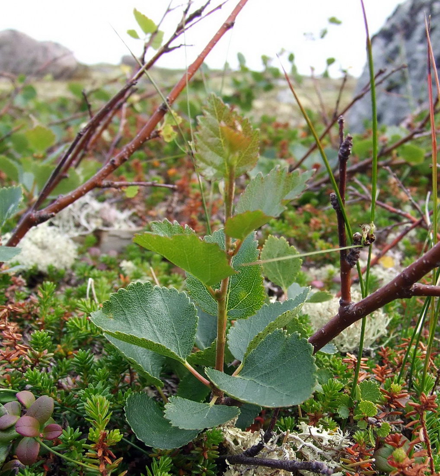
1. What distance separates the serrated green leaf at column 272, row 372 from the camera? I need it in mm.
212 mm
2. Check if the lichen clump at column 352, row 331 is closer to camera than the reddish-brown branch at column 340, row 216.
no
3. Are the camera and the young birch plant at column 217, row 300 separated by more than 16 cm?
yes
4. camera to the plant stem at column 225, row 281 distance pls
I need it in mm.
207 mm
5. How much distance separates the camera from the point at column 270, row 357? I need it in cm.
21.8 cm
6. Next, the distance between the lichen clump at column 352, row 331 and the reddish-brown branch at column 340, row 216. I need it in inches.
4.5 in
